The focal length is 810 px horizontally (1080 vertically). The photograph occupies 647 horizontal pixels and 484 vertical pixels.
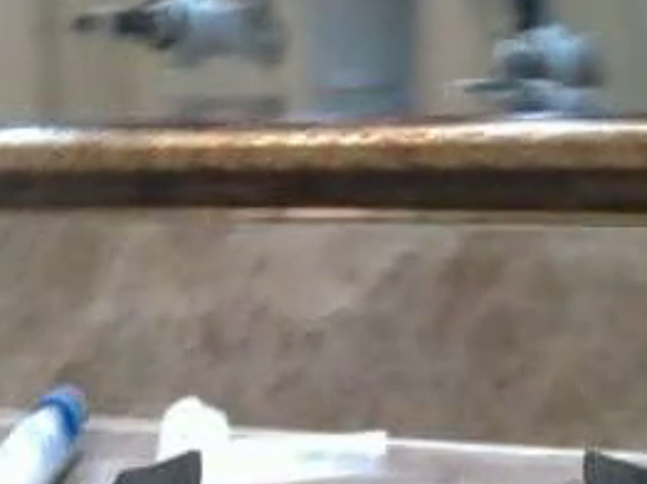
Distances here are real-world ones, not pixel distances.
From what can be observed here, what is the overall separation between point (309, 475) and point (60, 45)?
7.532 ft

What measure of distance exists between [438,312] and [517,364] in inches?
2.42

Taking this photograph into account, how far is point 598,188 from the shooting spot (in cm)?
53.0

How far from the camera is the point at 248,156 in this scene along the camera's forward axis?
58.2cm

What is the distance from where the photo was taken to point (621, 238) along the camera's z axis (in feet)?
1.749

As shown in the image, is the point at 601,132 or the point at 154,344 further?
the point at 154,344

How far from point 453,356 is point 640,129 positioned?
17.3cm

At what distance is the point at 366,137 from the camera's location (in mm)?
554

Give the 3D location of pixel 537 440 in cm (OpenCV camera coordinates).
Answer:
(15.1, 10.5, 56.3)

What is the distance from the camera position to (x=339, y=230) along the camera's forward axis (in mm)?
581

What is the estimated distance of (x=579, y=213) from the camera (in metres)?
0.538

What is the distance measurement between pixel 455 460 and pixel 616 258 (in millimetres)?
152

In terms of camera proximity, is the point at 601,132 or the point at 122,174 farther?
the point at 122,174

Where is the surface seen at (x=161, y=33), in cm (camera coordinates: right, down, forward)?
(-25.7, -24.9, 128.2)

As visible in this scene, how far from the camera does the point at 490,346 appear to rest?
0.563 meters

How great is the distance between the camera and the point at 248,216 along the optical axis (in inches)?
23.48
